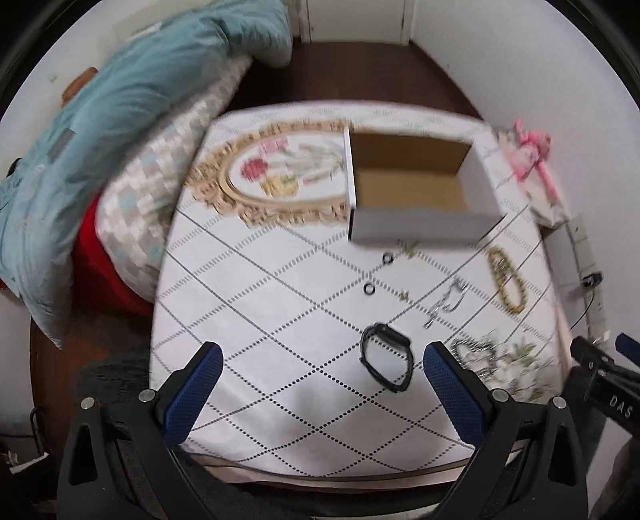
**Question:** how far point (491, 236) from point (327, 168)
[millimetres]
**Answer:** About 245 millimetres apart.

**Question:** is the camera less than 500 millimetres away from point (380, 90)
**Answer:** No.

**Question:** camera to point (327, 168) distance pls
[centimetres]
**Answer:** It's 31.5 centimetres away.

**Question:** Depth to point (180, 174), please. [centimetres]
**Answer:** Roughly 35.0 centimetres.

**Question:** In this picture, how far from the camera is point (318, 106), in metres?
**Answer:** Roughly 0.366 metres.

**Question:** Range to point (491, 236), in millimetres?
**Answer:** About 274 millimetres.

